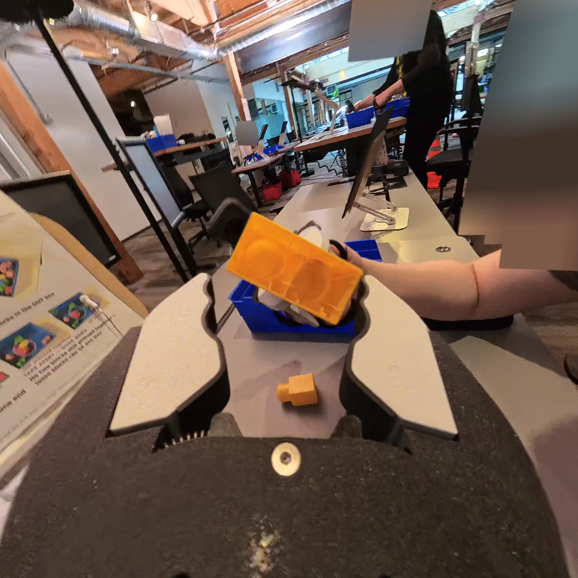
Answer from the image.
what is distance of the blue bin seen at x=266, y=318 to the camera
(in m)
about 0.489 m
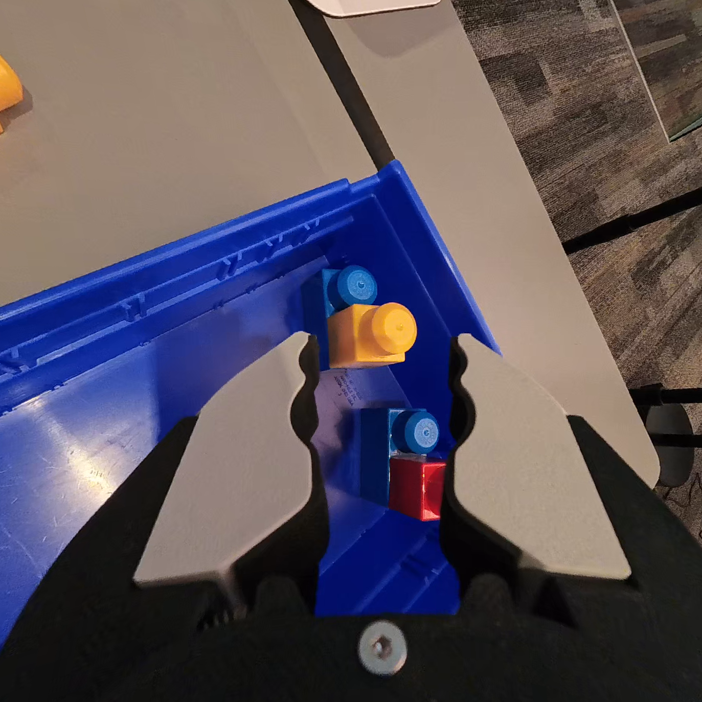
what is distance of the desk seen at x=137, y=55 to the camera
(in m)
about 0.273 m
